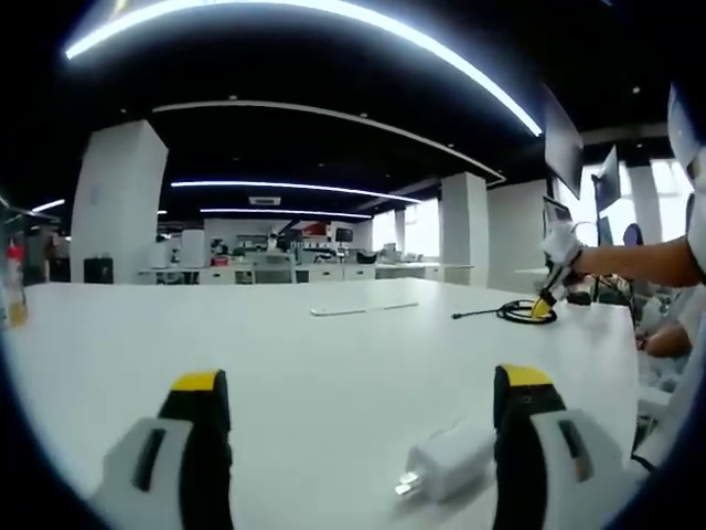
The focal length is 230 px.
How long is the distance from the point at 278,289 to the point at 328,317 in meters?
0.49

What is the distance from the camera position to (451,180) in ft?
14.98

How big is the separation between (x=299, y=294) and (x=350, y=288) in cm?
23.1

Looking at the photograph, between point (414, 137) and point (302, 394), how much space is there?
3.69 metres

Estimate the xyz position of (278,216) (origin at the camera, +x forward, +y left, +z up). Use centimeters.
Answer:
(567.8, 204.8, 122.7)

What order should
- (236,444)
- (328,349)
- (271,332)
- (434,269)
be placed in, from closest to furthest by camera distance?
(236,444), (328,349), (271,332), (434,269)

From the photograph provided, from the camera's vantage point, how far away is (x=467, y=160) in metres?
3.70

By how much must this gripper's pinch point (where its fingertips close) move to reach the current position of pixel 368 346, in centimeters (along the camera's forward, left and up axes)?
(21.9, -2.0, -7.5)

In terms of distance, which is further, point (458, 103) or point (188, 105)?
point (458, 103)

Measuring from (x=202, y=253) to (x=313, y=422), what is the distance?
96.56 inches

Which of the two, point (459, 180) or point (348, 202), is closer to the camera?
point (459, 180)

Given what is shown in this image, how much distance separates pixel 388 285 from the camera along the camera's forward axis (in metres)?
1.07

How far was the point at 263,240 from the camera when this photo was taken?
557.8 centimetres

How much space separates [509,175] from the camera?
4067 millimetres

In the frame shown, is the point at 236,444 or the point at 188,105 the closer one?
the point at 236,444

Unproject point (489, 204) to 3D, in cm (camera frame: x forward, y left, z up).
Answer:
(500.1, -326.9, 148.7)

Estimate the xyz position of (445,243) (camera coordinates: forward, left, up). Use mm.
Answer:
(4788, -1889, 458)

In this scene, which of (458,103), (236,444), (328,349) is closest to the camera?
(236,444)

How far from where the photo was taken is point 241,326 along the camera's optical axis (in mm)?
406

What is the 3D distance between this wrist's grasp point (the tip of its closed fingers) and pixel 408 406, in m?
0.11

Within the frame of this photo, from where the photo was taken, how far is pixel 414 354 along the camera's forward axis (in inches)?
11.86

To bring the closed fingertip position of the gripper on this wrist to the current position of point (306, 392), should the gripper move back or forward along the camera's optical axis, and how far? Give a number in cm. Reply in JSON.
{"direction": "forward", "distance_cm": 8.1}

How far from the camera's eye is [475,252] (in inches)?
166.87

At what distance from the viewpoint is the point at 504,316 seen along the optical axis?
1.460 feet

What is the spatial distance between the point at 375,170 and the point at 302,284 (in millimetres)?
4049

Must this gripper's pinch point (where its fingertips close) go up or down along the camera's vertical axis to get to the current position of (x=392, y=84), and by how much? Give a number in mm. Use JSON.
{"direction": "up", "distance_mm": 2101}

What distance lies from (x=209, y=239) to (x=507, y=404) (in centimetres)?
279.4
